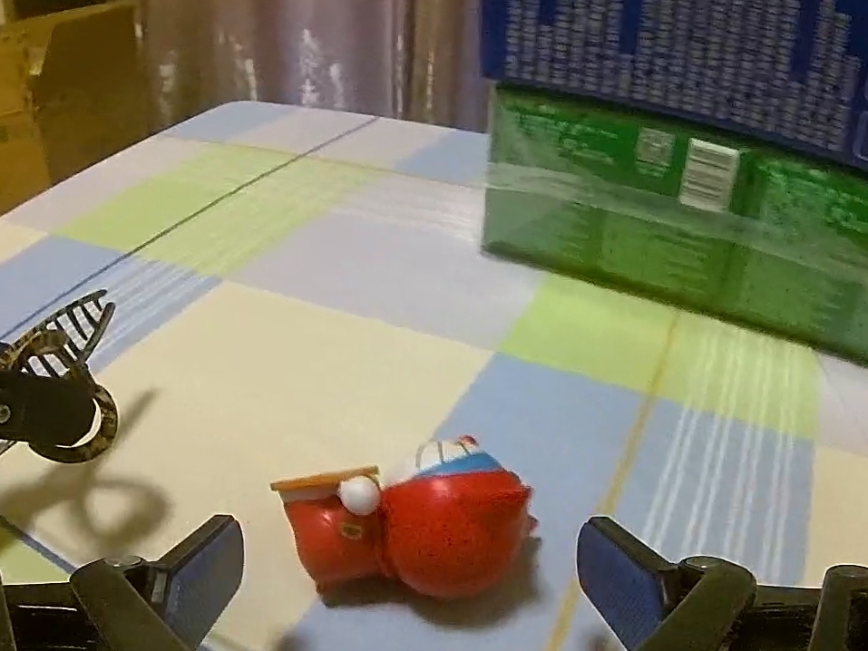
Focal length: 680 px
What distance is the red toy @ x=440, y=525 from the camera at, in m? 0.17 m.
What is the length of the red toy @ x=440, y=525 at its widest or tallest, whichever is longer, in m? 0.07 m.
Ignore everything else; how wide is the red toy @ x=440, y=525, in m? 0.04 m.
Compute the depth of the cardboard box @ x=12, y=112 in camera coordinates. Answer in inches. 35 in.
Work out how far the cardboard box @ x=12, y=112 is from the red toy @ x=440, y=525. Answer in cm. 105 cm.
